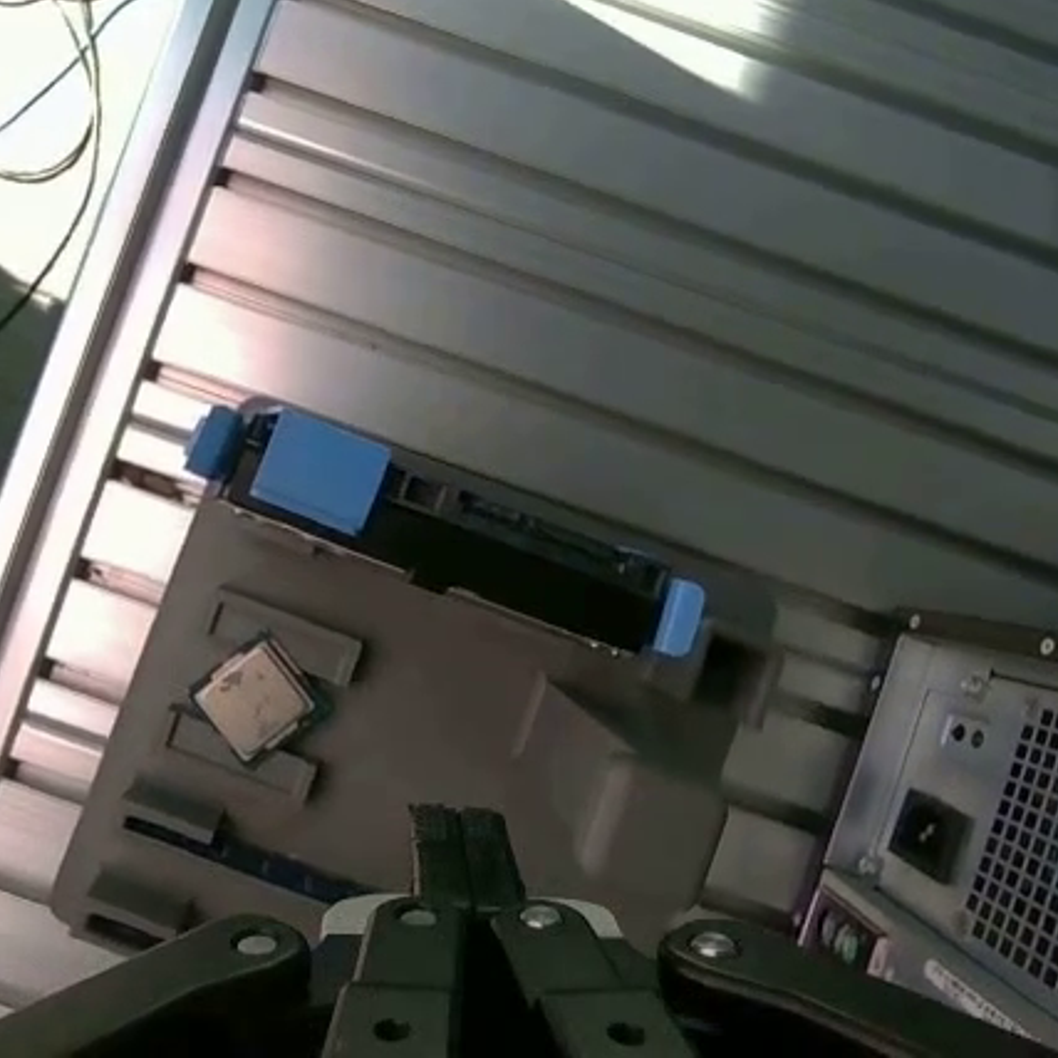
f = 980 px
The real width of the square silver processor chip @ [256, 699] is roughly 3.5 centimetres.
